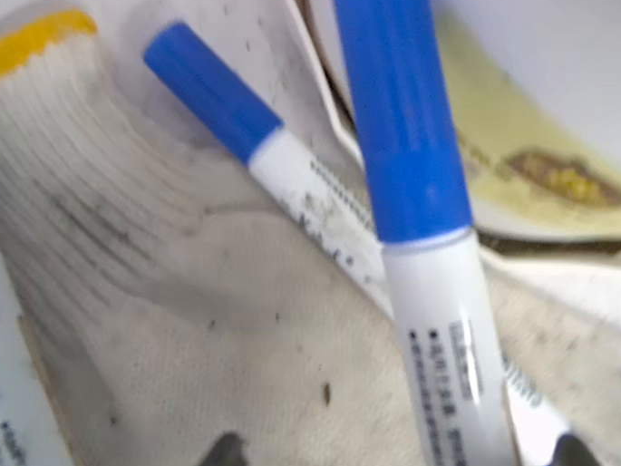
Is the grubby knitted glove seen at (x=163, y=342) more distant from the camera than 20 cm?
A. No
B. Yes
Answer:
A. No
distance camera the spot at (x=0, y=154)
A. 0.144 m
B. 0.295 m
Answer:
A. 0.144 m
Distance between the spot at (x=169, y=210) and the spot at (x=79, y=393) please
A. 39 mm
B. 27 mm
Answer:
A. 39 mm
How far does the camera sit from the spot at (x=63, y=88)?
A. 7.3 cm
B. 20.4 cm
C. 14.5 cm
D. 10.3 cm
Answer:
C. 14.5 cm
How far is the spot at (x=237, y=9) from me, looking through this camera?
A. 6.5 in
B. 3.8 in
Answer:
A. 6.5 in
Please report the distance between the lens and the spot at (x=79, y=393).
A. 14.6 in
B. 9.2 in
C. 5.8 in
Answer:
C. 5.8 in
